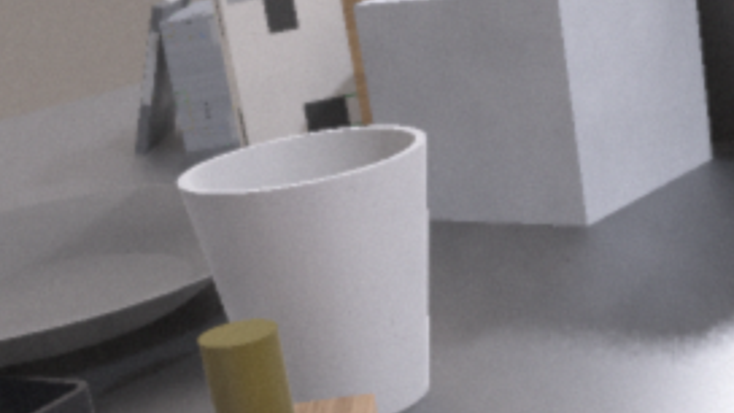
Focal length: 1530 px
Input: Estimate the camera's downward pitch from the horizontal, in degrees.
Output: 13
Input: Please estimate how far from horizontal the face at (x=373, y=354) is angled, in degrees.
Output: 82
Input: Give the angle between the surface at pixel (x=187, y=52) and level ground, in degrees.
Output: 90
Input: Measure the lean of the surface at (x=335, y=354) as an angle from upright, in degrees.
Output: 8
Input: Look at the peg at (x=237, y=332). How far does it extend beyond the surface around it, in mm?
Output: 39
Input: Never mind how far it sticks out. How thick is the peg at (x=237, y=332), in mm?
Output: 16
